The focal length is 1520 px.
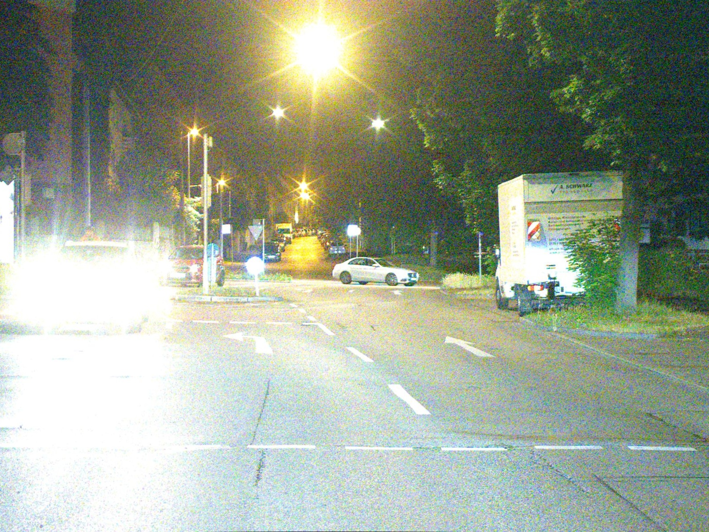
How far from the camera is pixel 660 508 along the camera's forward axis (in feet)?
29.6

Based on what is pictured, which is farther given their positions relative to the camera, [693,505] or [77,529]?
[693,505]

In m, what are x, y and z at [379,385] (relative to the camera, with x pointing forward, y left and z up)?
(16.83, -0.28, -1.32)

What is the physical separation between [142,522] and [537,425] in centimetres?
558

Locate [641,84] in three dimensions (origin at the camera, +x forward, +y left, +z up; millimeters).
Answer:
(26259, -4947, 3115)

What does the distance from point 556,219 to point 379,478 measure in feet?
71.7

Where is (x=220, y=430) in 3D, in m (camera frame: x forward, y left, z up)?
(12.53, 1.11, -1.35)

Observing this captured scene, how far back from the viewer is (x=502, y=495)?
31.1 feet

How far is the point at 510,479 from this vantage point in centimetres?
1013

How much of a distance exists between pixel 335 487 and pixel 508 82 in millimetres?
33353

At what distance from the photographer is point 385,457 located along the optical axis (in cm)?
1118

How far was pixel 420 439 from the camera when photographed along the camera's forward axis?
12.2 m

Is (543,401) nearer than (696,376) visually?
Yes

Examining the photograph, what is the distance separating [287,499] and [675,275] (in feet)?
113

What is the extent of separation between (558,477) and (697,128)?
17.6m

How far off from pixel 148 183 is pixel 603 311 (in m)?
48.7

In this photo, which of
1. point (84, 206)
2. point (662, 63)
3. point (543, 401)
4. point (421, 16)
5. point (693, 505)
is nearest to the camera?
point (693, 505)

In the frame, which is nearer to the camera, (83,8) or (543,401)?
(543,401)

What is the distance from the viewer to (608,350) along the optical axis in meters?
23.0

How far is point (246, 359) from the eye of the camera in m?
20.0

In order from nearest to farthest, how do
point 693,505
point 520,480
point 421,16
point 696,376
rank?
point 693,505 → point 520,480 → point 696,376 → point 421,16

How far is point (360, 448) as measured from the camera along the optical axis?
11.5m

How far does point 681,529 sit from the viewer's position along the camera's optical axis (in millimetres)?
8290
